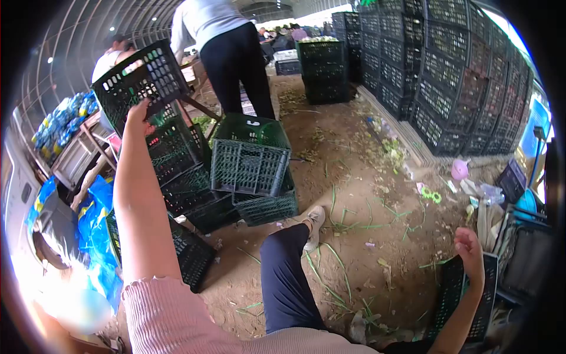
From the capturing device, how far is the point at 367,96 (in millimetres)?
1625

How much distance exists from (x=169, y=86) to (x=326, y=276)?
98.6cm

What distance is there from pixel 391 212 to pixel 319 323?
75.1 cm

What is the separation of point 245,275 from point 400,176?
3.696 ft

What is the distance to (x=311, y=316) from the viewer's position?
0.406m

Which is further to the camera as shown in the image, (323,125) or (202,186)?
(323,125)

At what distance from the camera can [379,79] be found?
1.390 m

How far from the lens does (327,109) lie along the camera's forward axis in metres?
1.783

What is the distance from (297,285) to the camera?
1.432 feet

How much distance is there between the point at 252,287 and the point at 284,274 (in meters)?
0.460

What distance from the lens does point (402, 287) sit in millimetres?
618

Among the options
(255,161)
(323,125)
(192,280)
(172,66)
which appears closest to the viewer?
(172,66)

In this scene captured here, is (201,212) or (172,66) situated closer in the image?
(172,66)

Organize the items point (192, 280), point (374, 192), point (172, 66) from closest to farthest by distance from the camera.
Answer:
point (172, 66)
point (192, 280)
point (374, 192)

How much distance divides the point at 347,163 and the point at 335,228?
0.518 m

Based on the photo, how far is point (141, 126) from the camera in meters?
0.280

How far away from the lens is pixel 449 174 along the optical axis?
950 mm

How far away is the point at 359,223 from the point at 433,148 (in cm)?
84.0

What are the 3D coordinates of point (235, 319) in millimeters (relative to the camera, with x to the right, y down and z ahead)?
(-217, 654, 676)

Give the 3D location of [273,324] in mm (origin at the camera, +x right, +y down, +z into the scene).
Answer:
(-20, 398, 403)

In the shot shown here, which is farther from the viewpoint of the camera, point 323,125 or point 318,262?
point 323,125

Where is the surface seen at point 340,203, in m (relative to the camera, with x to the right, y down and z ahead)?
(0.343, 0.114, 0.999)

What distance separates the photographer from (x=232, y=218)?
3.315 ft
